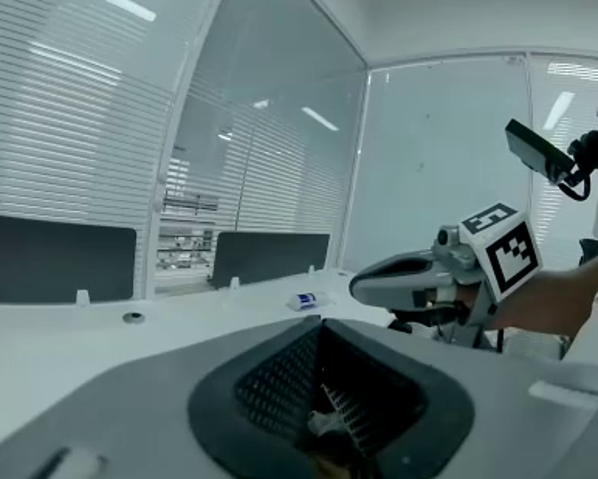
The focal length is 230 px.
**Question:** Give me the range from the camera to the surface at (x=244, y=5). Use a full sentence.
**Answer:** The z-distance from the camera to the surface at (x=244, y=5) is 0.698 m.

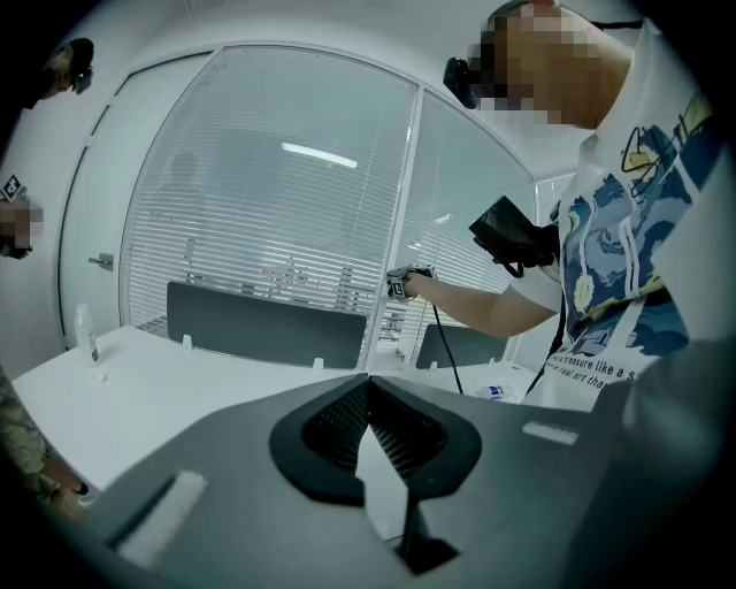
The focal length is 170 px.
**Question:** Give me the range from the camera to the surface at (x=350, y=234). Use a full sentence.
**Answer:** The z-distance from the camera to the surface at (x=350, y=234) is 0.658 m.

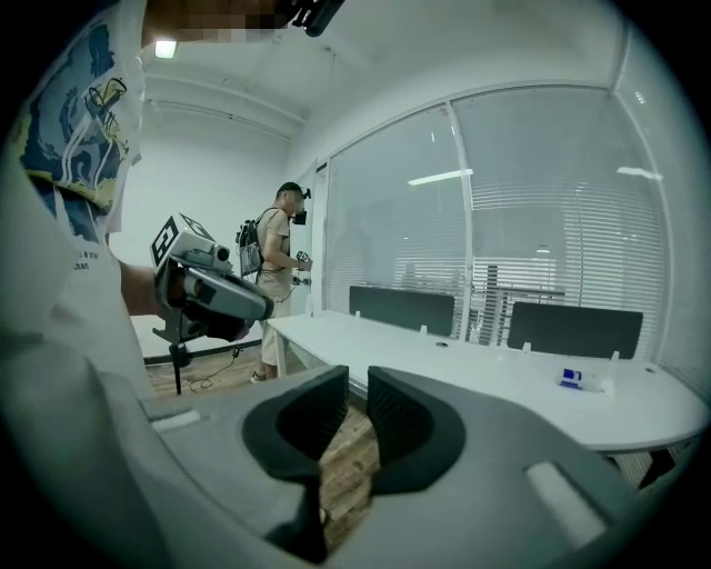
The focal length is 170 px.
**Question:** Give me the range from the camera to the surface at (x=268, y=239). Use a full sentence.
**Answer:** The z-distance from the camera to the surface at (x=268, y=239) is 1.130 m.

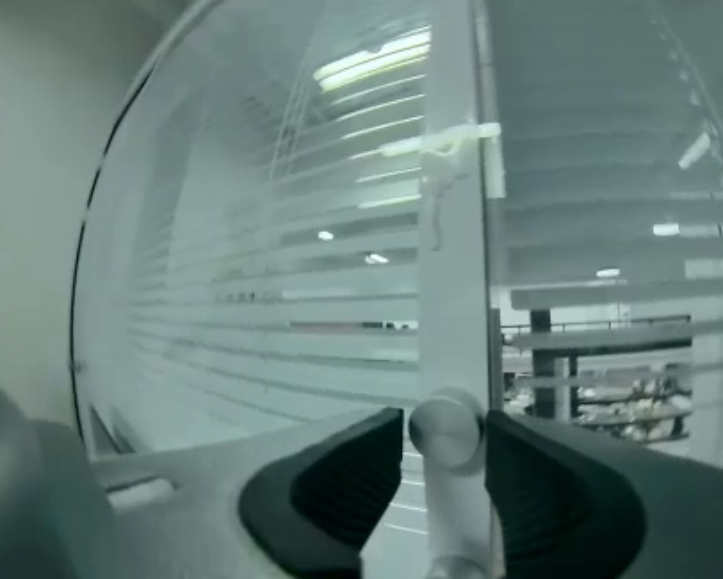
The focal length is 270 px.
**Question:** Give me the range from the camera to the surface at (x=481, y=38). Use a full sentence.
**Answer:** The z-distance from the camera to the surface at (x=481, y=38) is 0.128 m.

